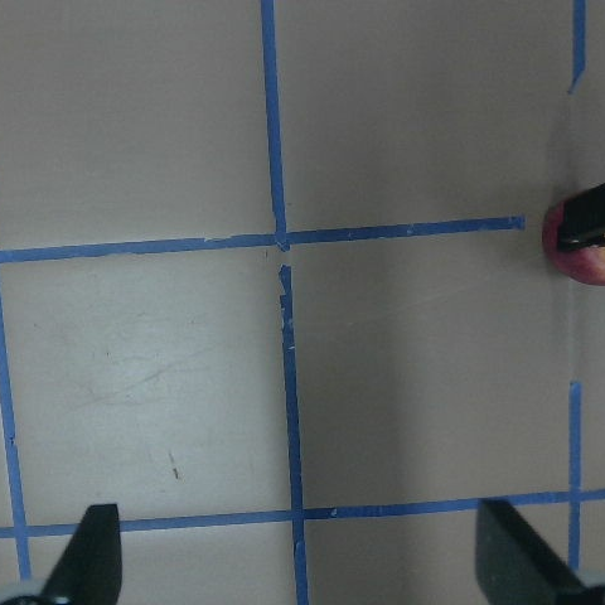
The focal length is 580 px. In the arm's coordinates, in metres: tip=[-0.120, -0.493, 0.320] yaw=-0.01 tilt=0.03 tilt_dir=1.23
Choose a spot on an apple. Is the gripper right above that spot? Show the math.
Apple: pixel (596, 265)
Spot straight below the gripper: (263, 341)
Offset right in the image: about 0.239 m
Offset up in the image: about 0.059 m
Image right, in the arm's axes = (cos(yaw), sin(yaw)) = (cos(-0.01), sin(-0.01)) = (1.000, -0.010)
Image up, in the arm's axes = (-sin(yaw), cos(yaw)) = (0.010, 1.000)
Move = offset right * image right + offset up * image up = 0.239 * (1.000, -0.010) + 0.059 * (0.010, 1.000) = (0.240, 0.057) m
New position = tip + move = (-0.120, -0.493) + (0.240, 0.057) = (0.120, -0.436) m
Distance to move = sqrt(0.240^2 + 0.057^2) = 0.247 m
Lined up (within 0.02 m)? 0.247 >= 0.02, so no
